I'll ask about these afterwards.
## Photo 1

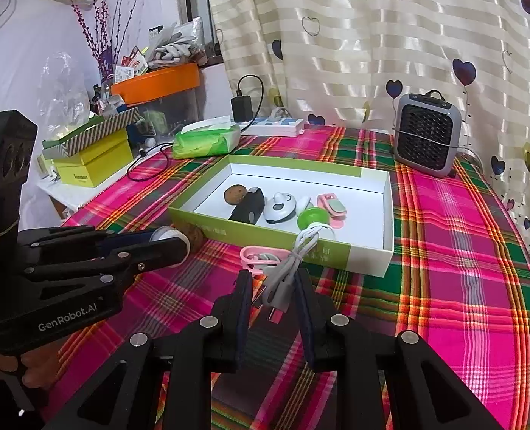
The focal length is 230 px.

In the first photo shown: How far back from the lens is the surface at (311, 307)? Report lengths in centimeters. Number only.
8.4
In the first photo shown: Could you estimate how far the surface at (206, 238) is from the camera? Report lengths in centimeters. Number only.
25.6
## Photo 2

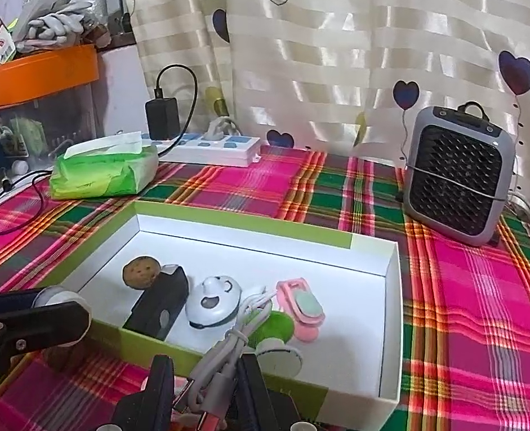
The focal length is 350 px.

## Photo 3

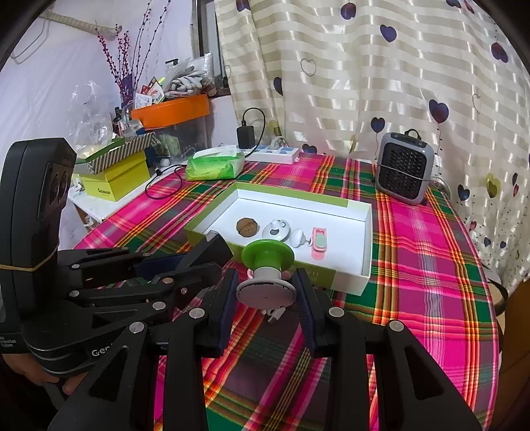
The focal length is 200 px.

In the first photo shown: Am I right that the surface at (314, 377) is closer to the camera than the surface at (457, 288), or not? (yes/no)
yes
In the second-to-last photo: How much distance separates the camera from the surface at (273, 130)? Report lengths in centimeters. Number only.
57.3
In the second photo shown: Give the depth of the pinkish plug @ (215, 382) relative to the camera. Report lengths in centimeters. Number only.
11.5
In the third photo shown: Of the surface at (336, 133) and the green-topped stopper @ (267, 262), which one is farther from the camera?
surface at (336, 133)
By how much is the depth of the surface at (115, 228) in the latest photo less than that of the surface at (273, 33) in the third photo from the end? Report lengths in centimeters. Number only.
10.8
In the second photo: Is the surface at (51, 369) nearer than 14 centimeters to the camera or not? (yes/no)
no
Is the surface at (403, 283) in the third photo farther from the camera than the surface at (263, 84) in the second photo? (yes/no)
no
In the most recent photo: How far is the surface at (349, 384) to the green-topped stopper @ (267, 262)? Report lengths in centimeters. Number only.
8.2
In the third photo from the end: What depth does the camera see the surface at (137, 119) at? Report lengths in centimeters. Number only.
49.9
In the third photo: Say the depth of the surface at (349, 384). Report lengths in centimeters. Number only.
4.1
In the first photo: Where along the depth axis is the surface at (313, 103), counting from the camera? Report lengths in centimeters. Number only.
53.5
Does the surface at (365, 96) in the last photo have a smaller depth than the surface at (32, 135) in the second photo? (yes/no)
yes
